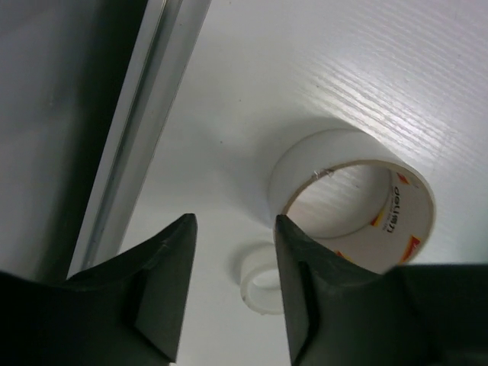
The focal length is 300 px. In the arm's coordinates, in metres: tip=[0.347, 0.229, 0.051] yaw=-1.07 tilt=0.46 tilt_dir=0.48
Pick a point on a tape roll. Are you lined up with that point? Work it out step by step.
Tape roll: at (375, 216)
Going straight down, the gripper lands at: (236, 185)
Offset right in the picture ≈ 0.091 m
Offset up in the picture ≈ -0.023 m
Picture right, in the arm's axes = (cos(yaw), sin(yaw)) = (cos(-1.07), sin(-1.07)) = (0.480, -0.877)
Picture up, in the arm's axes = (-sin(yaw), cos(yaw)) = (0.877, 0.480)
Move = offset right · picture right + offset up · picture up = 0.091 · (0.480, -0.877) + (-0.023) · (0.877, 0.480) = (0.024, -0.091) m
New position = tip + move = (0.347, 0.229) + (0.024, -0.091) = (0.371, 0.138) m
Distance to move = √(0.024² + (-0.091)²) = 0.094 m
Lined up (within 0.02 m)? 0.094 ≥ 0.02, so no
